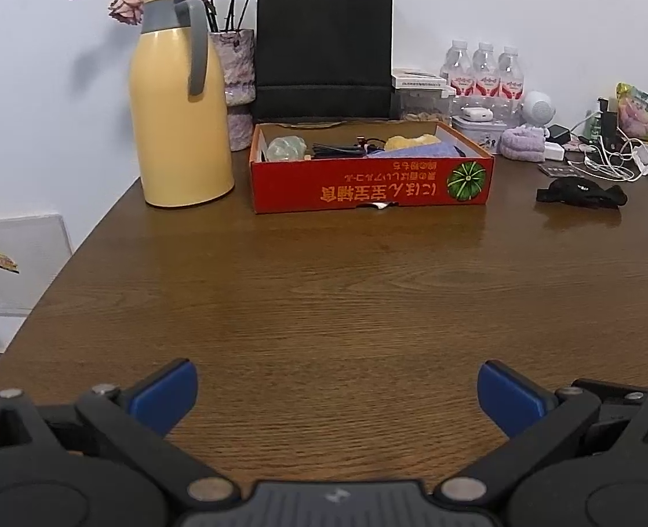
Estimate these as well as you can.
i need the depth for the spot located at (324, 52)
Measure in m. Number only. 0.726
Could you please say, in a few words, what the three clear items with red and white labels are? Plastic water bottles
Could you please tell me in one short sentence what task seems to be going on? The gripper seems to be waiting with its jaws open, not yet handling anything.
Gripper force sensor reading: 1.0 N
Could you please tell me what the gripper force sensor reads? The gripper force sensor reads 1.0 N.
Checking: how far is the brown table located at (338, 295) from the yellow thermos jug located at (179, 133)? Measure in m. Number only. 0.314
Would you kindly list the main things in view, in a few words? Jug, open box, bottles, cables, vase, table
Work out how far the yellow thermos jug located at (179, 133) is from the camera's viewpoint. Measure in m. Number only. 0.528
